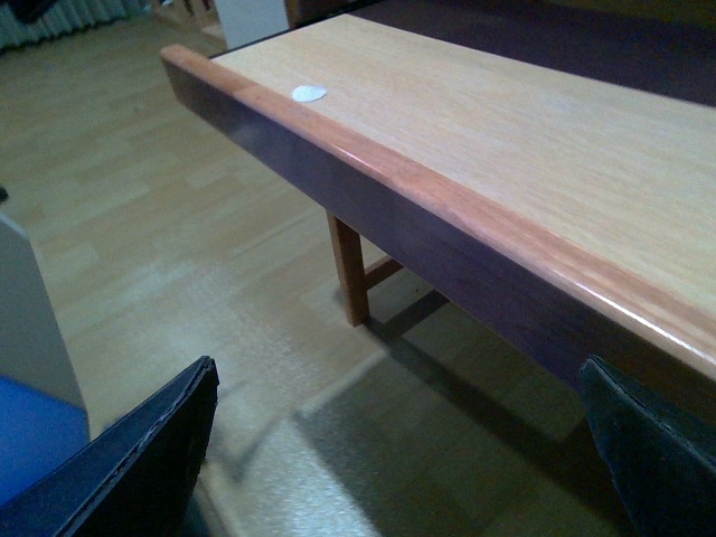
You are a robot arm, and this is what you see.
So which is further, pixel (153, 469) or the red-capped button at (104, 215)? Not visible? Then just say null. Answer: null
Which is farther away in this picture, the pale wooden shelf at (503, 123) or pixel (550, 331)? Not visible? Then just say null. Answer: The pale wooden shelf at (503, 123).
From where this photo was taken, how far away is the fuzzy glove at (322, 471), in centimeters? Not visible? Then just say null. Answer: null
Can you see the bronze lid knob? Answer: No.
